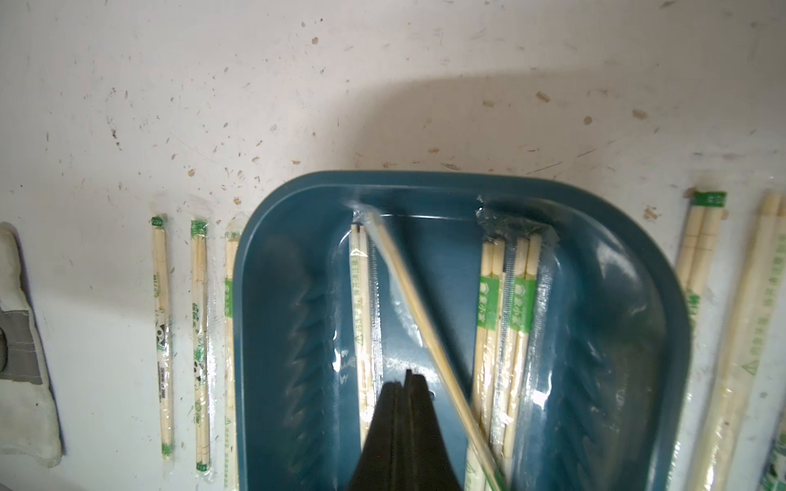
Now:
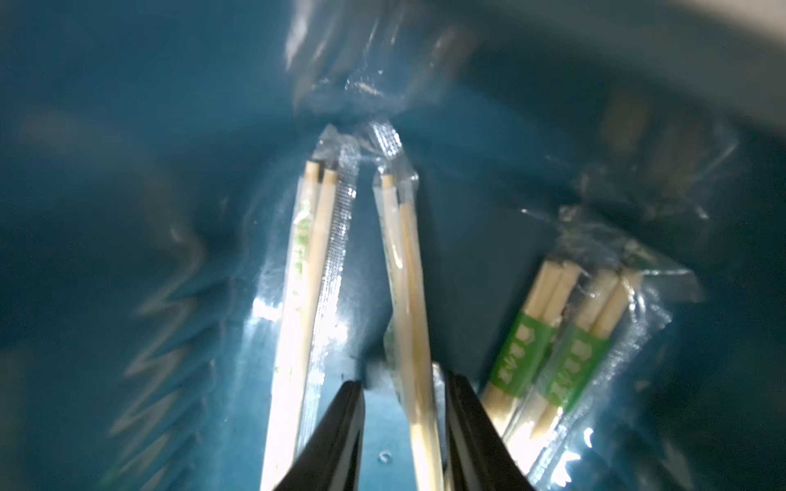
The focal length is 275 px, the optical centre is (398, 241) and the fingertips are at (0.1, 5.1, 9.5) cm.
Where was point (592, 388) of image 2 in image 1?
[539, 314]
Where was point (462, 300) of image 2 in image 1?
[447, 283]
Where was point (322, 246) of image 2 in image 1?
[365, 263]
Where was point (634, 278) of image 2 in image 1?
[538, 239]
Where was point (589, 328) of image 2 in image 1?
[522, 276]
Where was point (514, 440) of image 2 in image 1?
[506, 363]
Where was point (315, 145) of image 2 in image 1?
[353, 216]
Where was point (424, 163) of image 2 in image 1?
[404, 207]
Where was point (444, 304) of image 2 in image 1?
[437, 288]
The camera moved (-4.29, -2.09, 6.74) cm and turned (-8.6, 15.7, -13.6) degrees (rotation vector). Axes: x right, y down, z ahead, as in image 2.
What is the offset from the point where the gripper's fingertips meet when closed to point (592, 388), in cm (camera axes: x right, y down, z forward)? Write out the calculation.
In image 1: (539, 314)
Lens distortion: small
Without the rotation = (539, 314) rotated by (8.6, -15.7, 13.6) degrees = (438, 286)
Disparity in x = 438 - 592 = -154 px
Pixels from centre = 438 - 398 = 40 px
Depth = (focal length · move right - pixels from centre · move ahead) / disparity = (275 · (-4.29) - 40 · 6.74) / (-154) = (-1179.75 - 269.6) / (-154) = -1449.35 / (-154) = 9.4 cm
Right of the camera ≈ 6.6 cm
Down from the camera ≈ 4.7 cm
From the fingertips = (right, down, depth) - fingertips = (6.6, 4.7, 9.4) - (0.1, 5.1, 9.5) = (6.5, -0.4, -0.1) cm
Between the fingers? no
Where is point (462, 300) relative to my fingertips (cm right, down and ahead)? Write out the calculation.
In image 1: (447, 283)
Lens distortion: small
Without the rotation = (447, 283) rotated by (8.6, -15.7, 13.6) degrees = (365, 243)
Disparity in x = 365 - 462 = -97 px
Pixels from centre = 365 - 398 = -33 px
Depth = (focal length · move right - pixels from centre · move ahead) / disparity = (275 · (-4.29) - (-33) · 6.74) / (-97) = (-1179.75 - (-222.42)) / (-97) = -957.33 / (-97) = 9.9 cm
Right of the camera = (x - centre x) · depth / focal length = (462 - 398) · 9.9 / 275 = 2.3 cm
Down from the camera = (y - centre y) · depth / focal length = (300 - 241) · 9.9 / 275 = 2.1 cm
From the fingertips = (right, down, depth) - fingertips = (2.3, 2.1, 9.9) - (0.1, 5.1, 9.5) = (2.2, -3.0, 0.4) cm
Between the fingers? no
